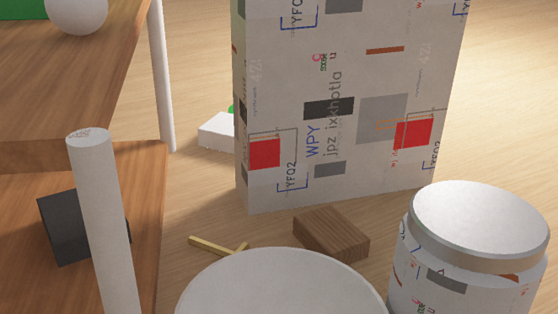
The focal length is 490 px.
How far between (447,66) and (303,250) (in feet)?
0.74

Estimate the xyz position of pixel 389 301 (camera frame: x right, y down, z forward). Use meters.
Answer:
(0.076, 0.100, 0.343)

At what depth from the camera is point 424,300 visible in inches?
11.97

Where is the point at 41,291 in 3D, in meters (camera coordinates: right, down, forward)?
(-0.183, 0.104, 0.364)

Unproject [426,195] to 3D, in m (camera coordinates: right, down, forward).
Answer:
(0.095, 0.025, 0.323)

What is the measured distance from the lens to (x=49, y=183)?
498 millimetres

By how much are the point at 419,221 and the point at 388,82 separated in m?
0.19

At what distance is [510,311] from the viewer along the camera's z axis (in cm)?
29.2

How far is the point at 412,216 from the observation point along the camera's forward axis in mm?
306

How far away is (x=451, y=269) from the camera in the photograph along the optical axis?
0.29 m

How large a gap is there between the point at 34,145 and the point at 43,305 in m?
0.21

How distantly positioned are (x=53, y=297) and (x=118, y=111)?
381 mm

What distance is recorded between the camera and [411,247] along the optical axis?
30.5cm

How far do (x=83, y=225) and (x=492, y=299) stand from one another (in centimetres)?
30.7

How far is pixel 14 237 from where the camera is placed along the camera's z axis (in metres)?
0.42

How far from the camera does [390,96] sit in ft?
1.53

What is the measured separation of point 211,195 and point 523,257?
312 mm

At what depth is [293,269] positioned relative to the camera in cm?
38.5
